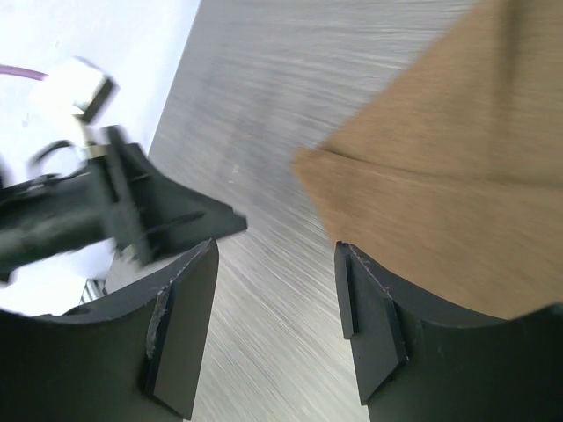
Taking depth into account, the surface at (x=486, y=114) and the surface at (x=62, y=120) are 0.310 meters apart.
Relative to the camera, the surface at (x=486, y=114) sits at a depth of 0.244 meters.
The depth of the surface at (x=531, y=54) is 0.230 meters.
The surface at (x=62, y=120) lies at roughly 0.255 meters from the camera.
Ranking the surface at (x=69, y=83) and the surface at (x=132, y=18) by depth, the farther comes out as the surface at (x=132, y=18).
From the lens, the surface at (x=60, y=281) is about 0.679 meters away.
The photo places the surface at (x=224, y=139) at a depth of 0.452 meters.
